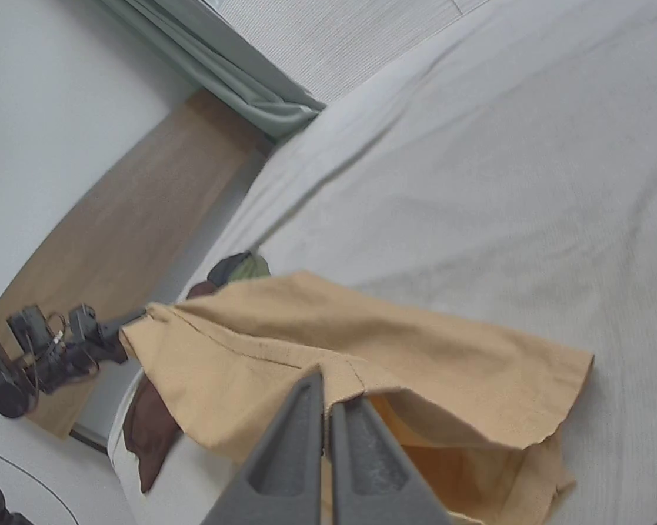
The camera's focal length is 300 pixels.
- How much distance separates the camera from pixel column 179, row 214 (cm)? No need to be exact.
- 108cm.
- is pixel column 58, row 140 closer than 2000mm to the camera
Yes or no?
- Yes.
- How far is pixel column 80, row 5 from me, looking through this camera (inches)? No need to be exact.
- 34in.
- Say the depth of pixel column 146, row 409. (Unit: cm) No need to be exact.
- 53cm.
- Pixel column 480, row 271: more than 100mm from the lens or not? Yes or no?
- Yes.
